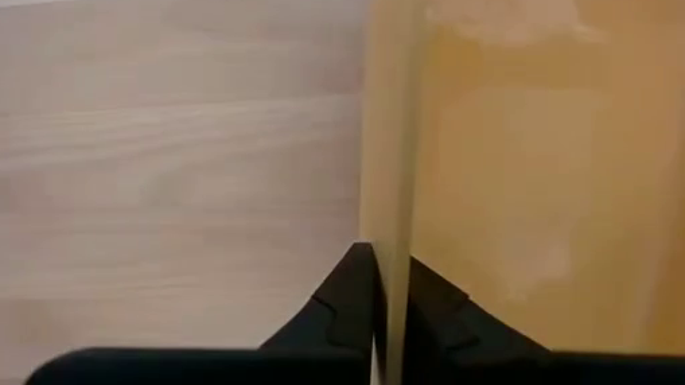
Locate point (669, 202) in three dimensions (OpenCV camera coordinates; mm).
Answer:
(136, 4, 183)

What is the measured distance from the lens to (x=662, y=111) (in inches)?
6.84

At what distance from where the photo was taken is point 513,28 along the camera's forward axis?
0.168 m

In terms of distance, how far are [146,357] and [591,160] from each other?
0.189 metres

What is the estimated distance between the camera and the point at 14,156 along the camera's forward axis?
0.198m

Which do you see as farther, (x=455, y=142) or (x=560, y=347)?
(x=560, y=347)

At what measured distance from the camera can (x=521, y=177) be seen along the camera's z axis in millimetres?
183

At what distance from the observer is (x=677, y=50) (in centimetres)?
16.7

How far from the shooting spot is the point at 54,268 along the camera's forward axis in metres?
0.211

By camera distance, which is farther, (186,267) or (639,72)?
(186,267)

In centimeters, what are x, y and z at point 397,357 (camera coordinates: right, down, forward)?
(1.0, 3.0, 8.1)

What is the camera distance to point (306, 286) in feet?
0.671

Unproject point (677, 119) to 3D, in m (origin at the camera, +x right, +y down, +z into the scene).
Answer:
(0.133, -0.029, 0.174)

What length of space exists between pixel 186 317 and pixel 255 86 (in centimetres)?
11.7

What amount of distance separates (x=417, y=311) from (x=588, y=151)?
14.4cm

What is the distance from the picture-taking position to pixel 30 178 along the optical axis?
20.1cm

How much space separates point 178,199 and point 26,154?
0.075 m

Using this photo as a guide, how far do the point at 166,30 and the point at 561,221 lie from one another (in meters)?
0.186

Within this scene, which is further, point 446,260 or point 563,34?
point 446,260

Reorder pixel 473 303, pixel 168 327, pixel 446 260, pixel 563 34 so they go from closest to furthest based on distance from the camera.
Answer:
pixel 473 303, pixel 563 34, pixel 446 260, pixel 168 327

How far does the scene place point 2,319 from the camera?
0.725 feet

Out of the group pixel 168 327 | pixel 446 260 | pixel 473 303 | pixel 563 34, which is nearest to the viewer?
pixel 473 303
